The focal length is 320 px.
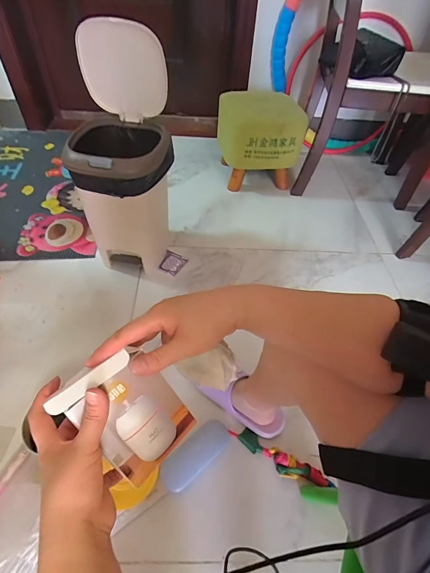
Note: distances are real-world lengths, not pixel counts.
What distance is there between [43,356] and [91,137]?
0.605 m

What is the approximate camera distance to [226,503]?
0.611 metres

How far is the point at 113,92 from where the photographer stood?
2.651 ft

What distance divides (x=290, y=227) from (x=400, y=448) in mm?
972

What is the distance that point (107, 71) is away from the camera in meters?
0.768

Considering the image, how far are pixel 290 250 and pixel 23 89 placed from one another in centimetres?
144.9

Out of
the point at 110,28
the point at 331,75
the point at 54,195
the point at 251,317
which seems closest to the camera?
the point at 251,317

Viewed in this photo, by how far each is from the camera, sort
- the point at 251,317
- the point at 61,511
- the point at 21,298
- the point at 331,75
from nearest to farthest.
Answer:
1. the point at 61,511
2. the point at 251,317
3. the point at 21,298
4. the point at 331,75

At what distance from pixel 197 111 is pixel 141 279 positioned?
1.106 metres

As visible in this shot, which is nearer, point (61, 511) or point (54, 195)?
point (61, 511)

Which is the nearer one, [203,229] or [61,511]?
[61,511]

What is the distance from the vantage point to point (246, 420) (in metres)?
0.700

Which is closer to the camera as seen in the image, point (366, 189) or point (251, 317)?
point (251, 317)

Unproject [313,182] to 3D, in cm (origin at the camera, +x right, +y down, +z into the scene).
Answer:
(41.4, -43.7, 134.1)

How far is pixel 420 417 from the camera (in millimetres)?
301

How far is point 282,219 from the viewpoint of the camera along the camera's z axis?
120.7cm

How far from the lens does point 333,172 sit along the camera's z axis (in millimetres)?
1375

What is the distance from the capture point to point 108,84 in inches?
31.17

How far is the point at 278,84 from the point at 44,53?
1099 millimetres

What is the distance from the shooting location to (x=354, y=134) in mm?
1484

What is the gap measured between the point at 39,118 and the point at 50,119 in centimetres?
5.5

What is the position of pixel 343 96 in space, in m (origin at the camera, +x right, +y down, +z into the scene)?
(0.394, -0.583, 0.983)

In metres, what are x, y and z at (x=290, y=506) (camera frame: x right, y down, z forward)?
(0.147, 0.425, 0.618)
